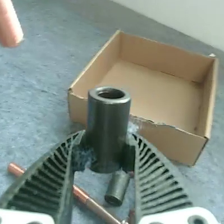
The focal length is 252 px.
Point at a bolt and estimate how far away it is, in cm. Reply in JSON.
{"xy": [83, 195], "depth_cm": 23.4}
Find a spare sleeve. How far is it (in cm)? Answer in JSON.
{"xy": [116, 189], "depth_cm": 23.5}
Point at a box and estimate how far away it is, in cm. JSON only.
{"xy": [157, 86], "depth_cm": 37.0}
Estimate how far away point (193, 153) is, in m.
0.260
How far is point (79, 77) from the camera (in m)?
0.285
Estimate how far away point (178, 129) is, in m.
0.245
